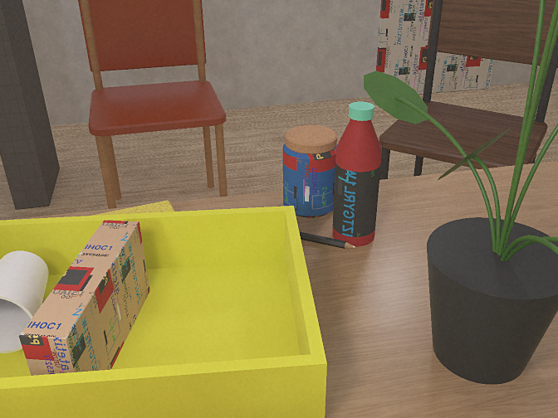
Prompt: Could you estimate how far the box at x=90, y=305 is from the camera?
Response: 506 mm

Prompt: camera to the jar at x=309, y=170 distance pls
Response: 766 mm

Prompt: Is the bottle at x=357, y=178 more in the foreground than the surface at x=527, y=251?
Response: no

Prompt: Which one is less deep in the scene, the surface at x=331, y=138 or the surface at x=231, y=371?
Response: the surface at x=231, y=371

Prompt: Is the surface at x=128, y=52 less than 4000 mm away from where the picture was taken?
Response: yes

